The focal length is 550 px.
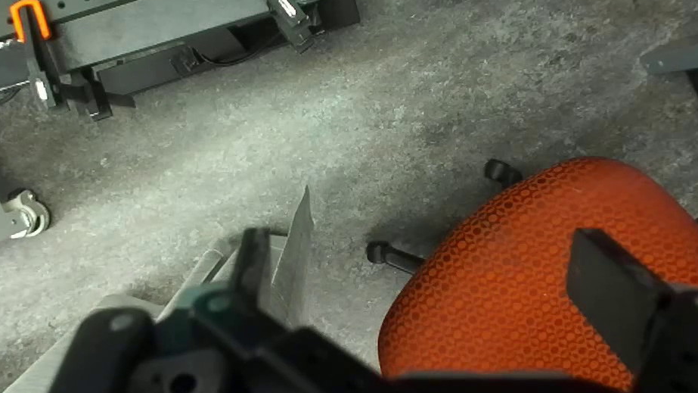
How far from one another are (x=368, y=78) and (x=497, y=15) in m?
0.374

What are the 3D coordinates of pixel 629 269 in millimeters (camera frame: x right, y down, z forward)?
(65, 17, 136)

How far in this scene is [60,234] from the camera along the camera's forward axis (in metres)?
1.443

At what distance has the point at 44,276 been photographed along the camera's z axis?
4.763 feet

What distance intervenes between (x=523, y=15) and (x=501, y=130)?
30.5cm

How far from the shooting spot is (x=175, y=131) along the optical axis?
1439mm

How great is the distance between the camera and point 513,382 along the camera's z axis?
0.100 metres

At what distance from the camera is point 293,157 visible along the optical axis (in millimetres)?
1464

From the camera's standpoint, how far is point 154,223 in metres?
1.453

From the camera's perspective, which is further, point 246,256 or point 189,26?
point 189,26

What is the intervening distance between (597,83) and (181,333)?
158.4 centimetres

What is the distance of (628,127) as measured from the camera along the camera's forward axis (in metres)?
1.516

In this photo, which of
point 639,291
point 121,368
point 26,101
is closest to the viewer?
point 121,368

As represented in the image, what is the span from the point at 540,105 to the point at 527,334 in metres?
0.811

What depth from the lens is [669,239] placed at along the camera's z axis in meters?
0.859

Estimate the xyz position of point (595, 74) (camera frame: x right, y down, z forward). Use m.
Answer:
(0.646, -0.322, 1.500)

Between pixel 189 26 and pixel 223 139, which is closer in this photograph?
pixel 189 26

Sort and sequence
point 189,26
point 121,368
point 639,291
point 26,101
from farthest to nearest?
point 26,101 → point 189,26 → point 639,291 → point 121,368

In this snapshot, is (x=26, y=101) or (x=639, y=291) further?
(x=26, y=101)

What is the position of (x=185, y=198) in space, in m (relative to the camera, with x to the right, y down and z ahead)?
(-0.436, 0.004, 1.453)

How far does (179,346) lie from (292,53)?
1398 millimetres

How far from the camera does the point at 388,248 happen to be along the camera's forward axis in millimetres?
1417

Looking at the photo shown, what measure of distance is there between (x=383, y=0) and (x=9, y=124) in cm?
104.2
